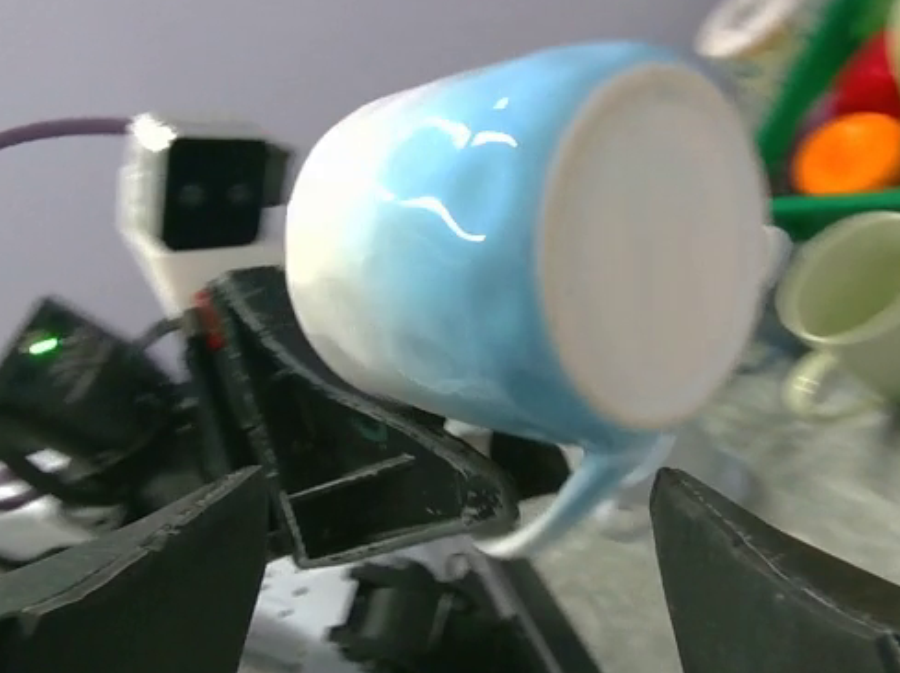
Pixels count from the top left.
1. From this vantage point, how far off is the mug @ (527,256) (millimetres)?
approximately 123 mm
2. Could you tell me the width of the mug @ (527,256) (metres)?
approximately 0.101 m
